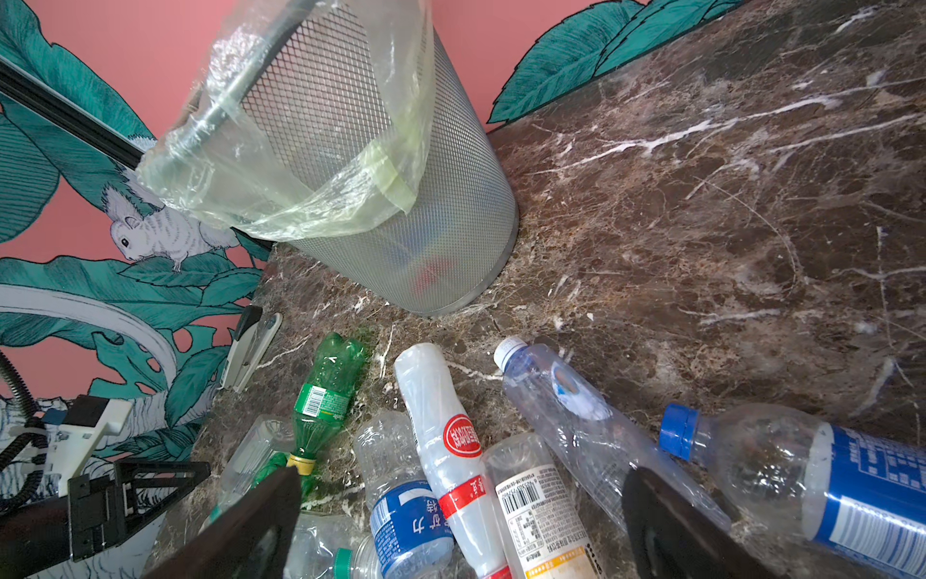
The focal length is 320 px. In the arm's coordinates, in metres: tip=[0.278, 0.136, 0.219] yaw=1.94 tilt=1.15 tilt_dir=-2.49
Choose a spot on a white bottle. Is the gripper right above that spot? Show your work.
White bottle: at (545, 527)
Where the gripper would land: (606, 516)
Offset right in the picture ~ -0.029 m
Offset up in the picture ~ -0.007 m
Picture right, in the arm's axes = (cos(yaw), sin(yaw)) = (cos(1.94), sin(1.94)) = (-0.361, 0.933)
Picture up, in the arm's axes = (-sin(yaw), cos(yaw)) = (-0.933, -0.361)
Move = offset right * picture right + offset up * picture up = -0.029 * (-0.361, 0.933) + (-0.007) * (-0.933, -0.361) = (0.017, -0.025) m
New position = tip + move = (0.278, 0.136) + (0.017, -0.025) = (0.295, 0.111) m
Length of the move = sqrt(0.017**2 + (-0.025)**2) = 0.030 m
Lined up (within 0.02 m)? 0.030 >= 0.02, so no
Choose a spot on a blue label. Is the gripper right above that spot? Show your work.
Blue label: at (406, 519)
Where the gripper would land: (606, 516)
Offset right in the picture ~ -0.142 m
Offset up in the picture ~ 0.000 m
Picture right, in the arm's axes = (cos(yaw), sin(yaw)) = (cos(1.94), sin(1.94)) = (-0.361, 0.933)
Picture up, in the arm's axes = (-sin(yaw), cos(yaw)) = (-0.933, -0.361)
Move = offset right * picture right + offset up * picture up = -0.142 * (-0.361, 0.933) + 0.000 * (-0.933, -0.361) = (0.051, -0.132) m
New position = tip + move = (0.278, 0.136) + (0.051, -0.132) = (0.329, 0.004) m
Length of the move = sqrt(0.051**2 + (-0.132)**2) = 0.142 m
Lined up (within 0.02 m)? 0.142 >= 0.02, so no
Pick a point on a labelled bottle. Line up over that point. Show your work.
Labelled bottle: at (831, 483)
Where the gripper would land: (606, 516)
Offset right in the picture ~ 0.115 m
Offset up in the picture ~ 0.006 m
Picture right, in the arm's axes = (cos(yaw), sin(yaw)) = (cos(1.94), sin(1.94)) = (-0.361, 0.933)
Picture up, in the arm's axes = (-sin(yaw), cos(yaw)) = (-0.933, -0.361)
Move = offset right * picture right + offset up * picture up = 0.115 * (-0.361, 0.933) + 0.006 * (-0.933, -0.361) = (-0.047, 0.105) m
New position = tip + move = (0.278, 0.136) + (-0.047, 0.105) = (0.231, 0.241) m
Length of the move = sqrt((-0.047)**2 + 0.105**2) = 0.115 m
Lined up before the move (within 0.02 m)? 0.115 >= 0.02, so no
